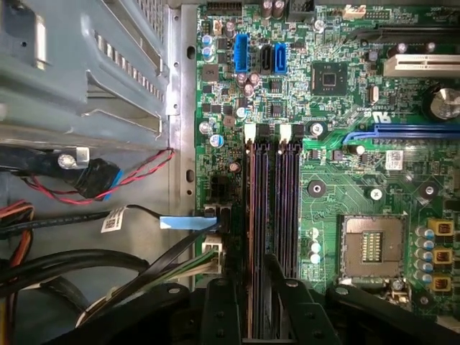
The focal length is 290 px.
Give me the range from the camera to the processor socket at [375, 249].
Options: 404 mm | 89 mm | 190 mm
190 mm
Based on this photo, what's the distance between the processor socket at [375, 249] and the point at [332, 108]?
Options: 99 mm | 143 mm
99 mm
Guess how far the point at [65, 287] is from the lens.
Options: 171 mm | 306 mm | 546 mm
171 mm
the point at [194, 37] further from lens than the point at [35, 159]
Options: Yes | No
Yes
Compute the depth of the point at [135, 40] in camera coordinates.
Options: 83 mm | 131 mm
131 mm
Compute the depth of the point at [332, 108] in camera coordinates.
Options: 127 mm | 186 mm | 59 mm | 86 mm
186 mm
